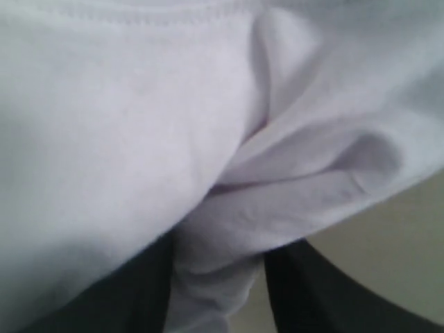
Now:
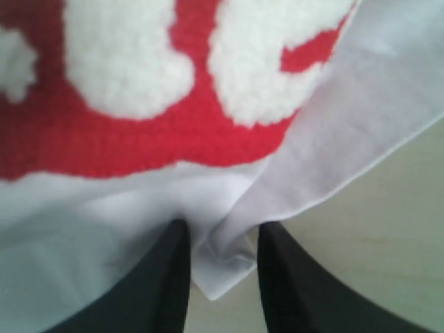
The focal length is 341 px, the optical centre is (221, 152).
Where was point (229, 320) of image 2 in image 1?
out of view
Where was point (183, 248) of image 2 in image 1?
on the gripper
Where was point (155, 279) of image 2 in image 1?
on the gripper
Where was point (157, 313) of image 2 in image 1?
on the gripper
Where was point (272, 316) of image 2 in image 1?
on the gripper
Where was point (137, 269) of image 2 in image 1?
on the gripper
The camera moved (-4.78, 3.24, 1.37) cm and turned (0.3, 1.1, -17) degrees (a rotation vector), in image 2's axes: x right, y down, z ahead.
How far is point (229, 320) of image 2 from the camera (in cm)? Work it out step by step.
In image 1: out of view, so can't triangulate
Depth ~ 13.3 cm
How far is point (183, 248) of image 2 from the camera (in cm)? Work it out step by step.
In image 1: it moves with the camera, so can't triangulate
Depth ~ 10.1 cm
